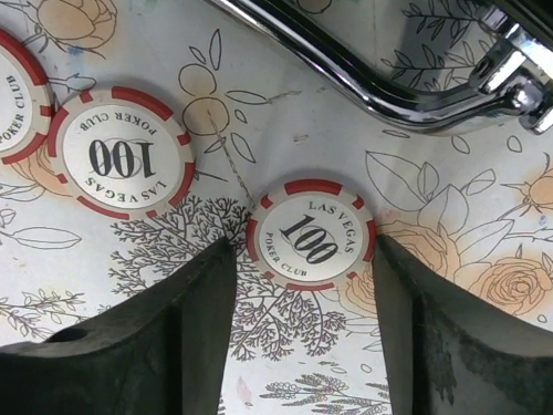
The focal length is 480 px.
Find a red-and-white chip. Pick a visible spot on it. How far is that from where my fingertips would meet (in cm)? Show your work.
Where the fingertips would meet: pixel (303, 246), depth ≈ 14.9 cm
Red-and-white chip: pixel (310, 227), depth ≈ 14.7 cm
Ahead = object depth - fingertip depth = 14.7 - 14.9 = -0.2 cm
Right of the fingertips ≈ 0.2 cm
Down from the fingertips ≈ -0.6 cm
Distance = √(ahead² + right² + down²) = √((-0.2)² + 0.2² + (-0.6)²) = 0.7 cm
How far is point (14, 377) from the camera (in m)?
0.042
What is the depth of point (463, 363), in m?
0.061
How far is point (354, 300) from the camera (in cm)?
16.3
